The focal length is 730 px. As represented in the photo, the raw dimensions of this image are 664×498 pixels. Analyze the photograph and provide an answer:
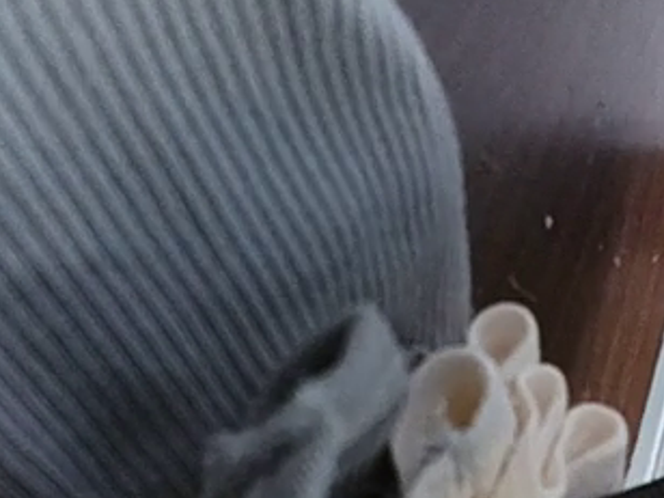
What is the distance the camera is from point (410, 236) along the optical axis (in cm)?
9.6

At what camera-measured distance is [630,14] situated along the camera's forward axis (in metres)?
0.19

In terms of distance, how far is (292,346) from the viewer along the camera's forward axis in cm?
7.8

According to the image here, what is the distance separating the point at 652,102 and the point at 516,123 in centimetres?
11.1

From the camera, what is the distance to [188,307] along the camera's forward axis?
2.64 inches

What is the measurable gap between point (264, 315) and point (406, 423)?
0.02 meters

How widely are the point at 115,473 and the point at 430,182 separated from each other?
5.7 centimetres

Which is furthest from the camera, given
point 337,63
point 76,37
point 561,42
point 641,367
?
point 641,367

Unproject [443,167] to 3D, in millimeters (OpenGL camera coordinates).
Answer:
(15, 12, -101)

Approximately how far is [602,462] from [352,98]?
0.199 ft

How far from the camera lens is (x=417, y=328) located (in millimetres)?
98

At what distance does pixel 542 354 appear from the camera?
145 mm

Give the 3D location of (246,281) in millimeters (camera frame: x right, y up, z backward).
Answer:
(-9, -3, -73)

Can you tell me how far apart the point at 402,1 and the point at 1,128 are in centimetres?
6.2

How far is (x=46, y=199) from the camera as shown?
5.5cm

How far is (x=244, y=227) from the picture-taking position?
7.2cm

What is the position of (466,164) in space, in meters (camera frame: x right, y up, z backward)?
(0.021, 0.014, -0.114)

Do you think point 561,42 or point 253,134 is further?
point 561,42

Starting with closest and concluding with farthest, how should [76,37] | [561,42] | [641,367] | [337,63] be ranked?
[76,37], [337,63], [561,42], [641,367]

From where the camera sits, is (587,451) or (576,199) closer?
(587,451)

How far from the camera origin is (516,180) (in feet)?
0.42

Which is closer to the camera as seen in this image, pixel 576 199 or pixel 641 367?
pixel 576 199
